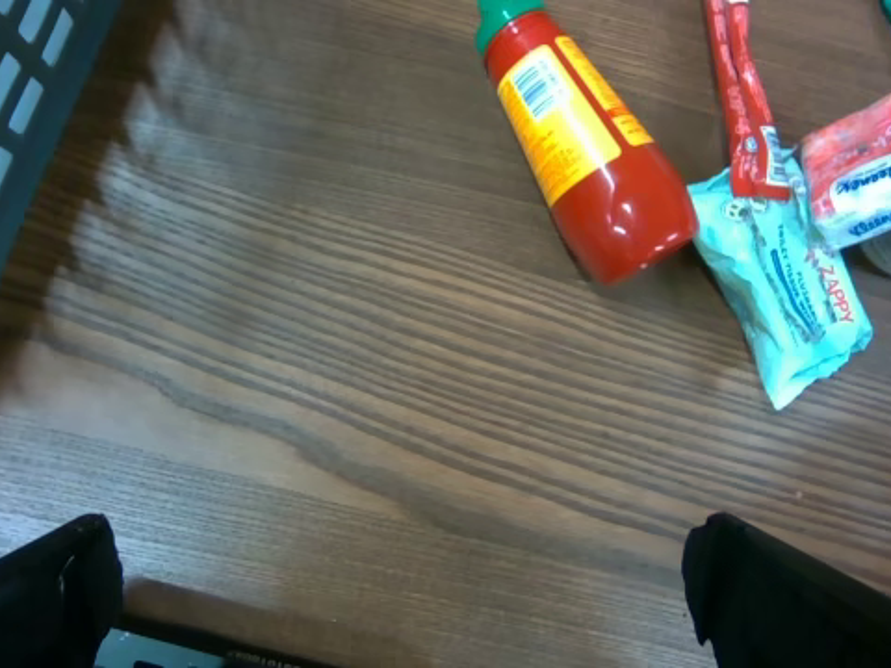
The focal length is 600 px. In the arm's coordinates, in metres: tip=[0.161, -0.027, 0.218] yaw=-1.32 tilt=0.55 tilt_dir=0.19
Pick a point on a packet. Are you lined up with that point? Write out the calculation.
Packet: pixel (878, 158)
Going straight down, the gripper lands at: (392, 435)
Offset right in the image: about 0.232 m
Offset up in the image: about 0.139 m
Image right, in the arm's axes = (cos(yaw), sin(yaw)) = (cos(-1.32), sin(-1.32)) = (0.248, -0.969)
Image up, in the arm's axes = (-sin(yaw), cos(yaw)) = (0.969, 0.248)
Move = offset right * image right + offset up * image up = 0.232 * (0.248, -0.969) + 0.139 * (0.969, 0.248) = (0.192, -0.190) m
New position = tip + move = (0.161, -0.027) + (0.192, -0.190) = (0.353, -0.217) m
Length of the move = sqrt(0.192^2 + (-0.190)^2) = 0.270 m
Lined up (within 0.02 m)? 0.270 >= 0.02, so no
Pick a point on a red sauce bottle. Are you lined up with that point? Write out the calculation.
Red sauce bottle: pixel (609, 182)
Going straight down, the gripper lands at: (392, 435)
Offset right in the image: about 0.100 m
Offset up in the image: about 0.124 m
Image right, in the arm's axes = (cos(yaw), sin(yaw)) = (cos(-1.32), sin(-1.32)) = (0.248, -0.969)
Image up, in the arm's axes = (-sin(yaw), cos(yaw)) = (0.969, 0.248)
Move = offset right * image right + offset up * image up = 0.100 * (0.248, -0.969) + 0.124 * (0.969, 0.248) = (0.145, -0.066) m
New position = tip + move = (0.161, -0.027) + (0.145, -0.066) = (0.306, -0.093) m
Length of the move = sqrt(0.145^2 + (-0.066)^2) = 0.159 m
Lined up (within 0.02 m)? 0.159 >= 0.02, so no
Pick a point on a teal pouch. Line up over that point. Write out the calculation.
Teal pouch: pixel (787, 288)
Going straight down, the gripper lands at: (392, 435)
Offset right in the image: about 0.204 m
Offset up in the image: about 0.081 m
Image right, in the arm's axes = (cos(yaw), sin(yaw)) = (cos(-1.32), sin(-1.32)) = (0.248, -0.969)
Image up, in the arm's axes = (-sin(yaw), cos(yaw)) = (0.969, 0.248)
Move = offset right * image right + offset up * image up = 0.204 * (0.248, -0.969) + 0.081 * (0.969, 0.248) = (0.129, -0.178) m
New position = tip + move = (0.161, -0.027) + (0.129, -0.178) = (0.290, -0.205) m
Length of the move = sqrt(0.129^2 + (-0.178)^2) = 0.220 m
Lined up already (within 0.02 m)? 0.220 >= 0.02, so no
